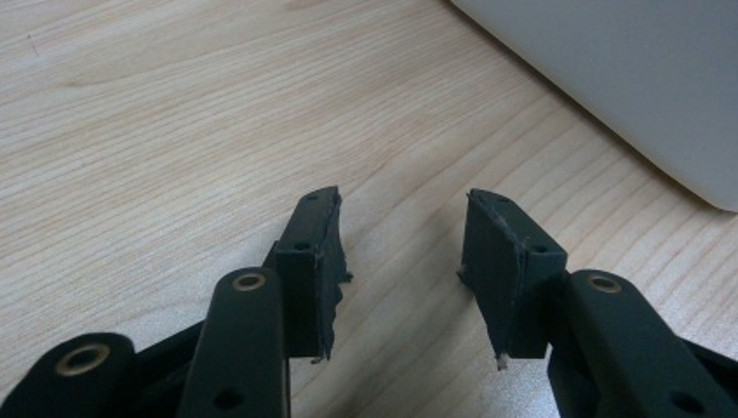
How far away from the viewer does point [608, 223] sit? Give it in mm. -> Around 118 mm.
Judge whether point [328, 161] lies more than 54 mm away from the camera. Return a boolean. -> True
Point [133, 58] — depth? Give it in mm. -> Around 148 mm.
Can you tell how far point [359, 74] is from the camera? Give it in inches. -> Around 5.8 in.
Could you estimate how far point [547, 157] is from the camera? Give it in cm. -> Around 13.0 cm.
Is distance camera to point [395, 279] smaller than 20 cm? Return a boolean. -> True
